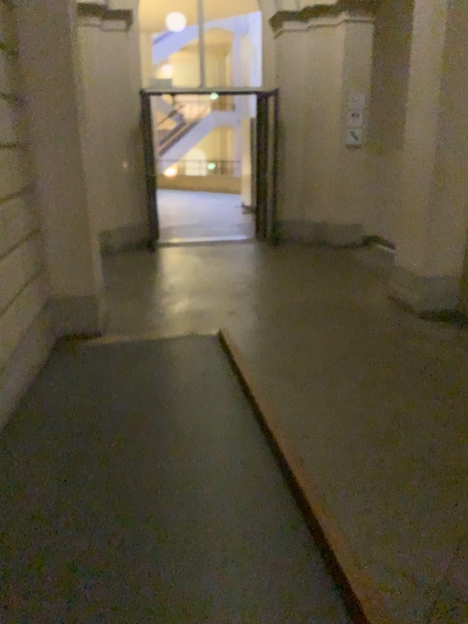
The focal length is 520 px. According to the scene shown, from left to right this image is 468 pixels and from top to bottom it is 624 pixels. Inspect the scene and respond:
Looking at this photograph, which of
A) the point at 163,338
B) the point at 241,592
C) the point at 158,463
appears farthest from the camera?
the point at 163,338

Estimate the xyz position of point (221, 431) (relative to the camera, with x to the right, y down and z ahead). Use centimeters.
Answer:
(-5, 59, 243)

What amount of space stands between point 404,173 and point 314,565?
11.9 ft

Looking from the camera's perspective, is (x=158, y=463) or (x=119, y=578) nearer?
(x=119, y=578)

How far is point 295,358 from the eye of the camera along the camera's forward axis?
144 inches

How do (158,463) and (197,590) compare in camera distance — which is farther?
(158,463)

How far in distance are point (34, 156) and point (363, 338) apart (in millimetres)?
2752

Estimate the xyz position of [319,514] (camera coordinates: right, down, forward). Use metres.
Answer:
(0.28, 0.67, 1.68)

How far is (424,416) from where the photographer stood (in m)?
2.87

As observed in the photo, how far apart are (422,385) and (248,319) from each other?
5.33 ft

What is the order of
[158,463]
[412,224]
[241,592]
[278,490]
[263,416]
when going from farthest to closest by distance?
[412,224]
[263,416]
[158,463]
[278,490]
[241,592]

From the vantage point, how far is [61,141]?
373cm

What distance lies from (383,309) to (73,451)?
3.18 m

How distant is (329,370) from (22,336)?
75.6 inches

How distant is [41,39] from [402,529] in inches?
141

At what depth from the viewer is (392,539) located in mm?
1996

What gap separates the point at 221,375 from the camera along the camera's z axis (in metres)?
3.14

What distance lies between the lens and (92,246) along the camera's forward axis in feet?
13.3

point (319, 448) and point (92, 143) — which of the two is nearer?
point (319, 448)

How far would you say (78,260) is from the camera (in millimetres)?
4004

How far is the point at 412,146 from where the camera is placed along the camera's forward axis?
429 centimetres

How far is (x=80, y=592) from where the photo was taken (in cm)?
146

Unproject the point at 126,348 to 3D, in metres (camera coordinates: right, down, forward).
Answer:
(-0.76, 0.31, 3.73)
